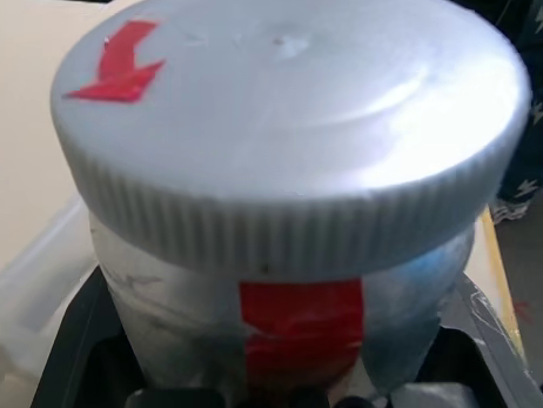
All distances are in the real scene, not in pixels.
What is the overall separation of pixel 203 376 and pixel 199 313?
0.01 meters

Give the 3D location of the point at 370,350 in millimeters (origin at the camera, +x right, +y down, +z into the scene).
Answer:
(14, 20, 65)

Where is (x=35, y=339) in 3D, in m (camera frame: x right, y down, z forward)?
(-0.110, 0.063, 0.206)

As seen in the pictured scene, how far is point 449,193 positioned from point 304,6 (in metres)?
0.04

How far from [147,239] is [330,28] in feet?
0.14

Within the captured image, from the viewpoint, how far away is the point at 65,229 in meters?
0.26

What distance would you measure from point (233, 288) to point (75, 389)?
3.4cm

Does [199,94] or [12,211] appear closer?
[199,94]

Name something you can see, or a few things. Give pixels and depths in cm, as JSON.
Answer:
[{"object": "round ribbed grey cap", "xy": [289, 115], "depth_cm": 5.5}]

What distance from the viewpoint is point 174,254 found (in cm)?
5.5

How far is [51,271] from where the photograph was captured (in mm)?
235

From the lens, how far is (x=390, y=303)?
0.204ft

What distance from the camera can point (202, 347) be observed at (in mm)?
64

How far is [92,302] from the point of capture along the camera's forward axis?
0.278ft

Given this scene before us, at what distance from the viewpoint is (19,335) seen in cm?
20.6

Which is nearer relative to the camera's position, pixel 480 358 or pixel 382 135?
pixel 382 135

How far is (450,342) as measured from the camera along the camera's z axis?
3.23 inches

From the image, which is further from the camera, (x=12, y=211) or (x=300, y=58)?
(x=12, y=211)
